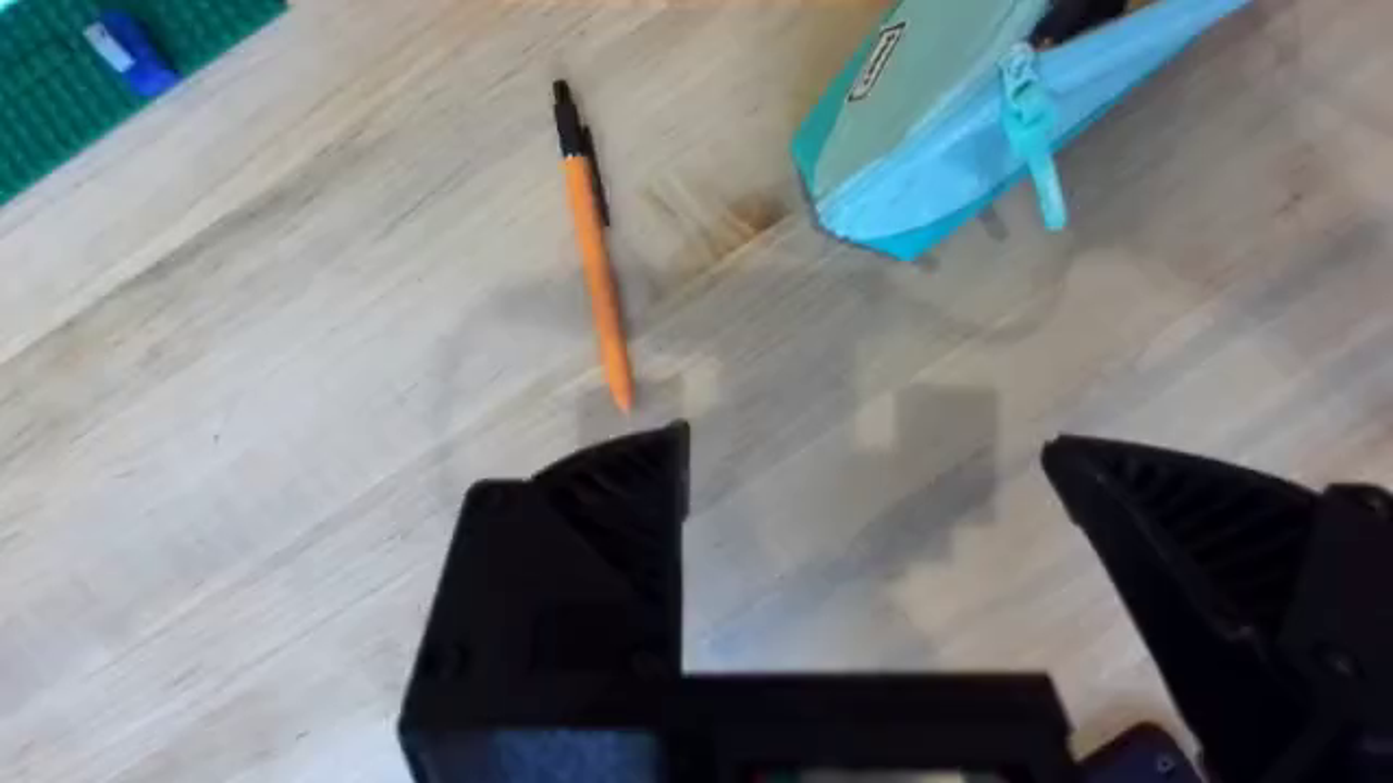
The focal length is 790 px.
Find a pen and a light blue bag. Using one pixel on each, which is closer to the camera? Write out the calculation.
Pen: pixel (577, 144), depth ≈ 34.6 cm
Light blue bag: pixel (950, 109), depth ≈ 26.6 cm
Comparison: 26.6 < 34.6
Closer to the camera: light blue bag
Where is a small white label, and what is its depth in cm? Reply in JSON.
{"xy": [109, 46], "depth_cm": 32.8}
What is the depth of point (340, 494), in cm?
35.8
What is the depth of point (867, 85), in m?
0.313
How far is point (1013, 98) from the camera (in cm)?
26.2
